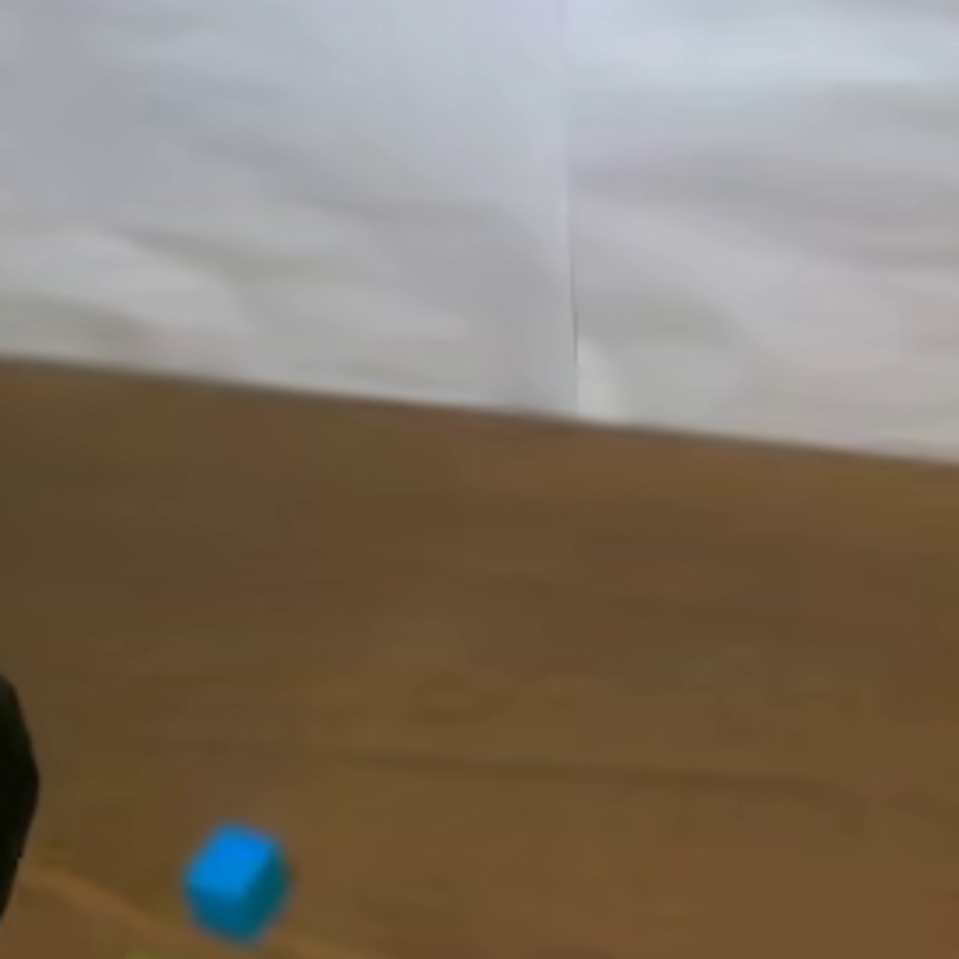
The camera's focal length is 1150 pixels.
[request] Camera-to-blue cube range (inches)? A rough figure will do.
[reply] approx. 17 inches
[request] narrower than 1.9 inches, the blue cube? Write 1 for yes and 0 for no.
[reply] 1
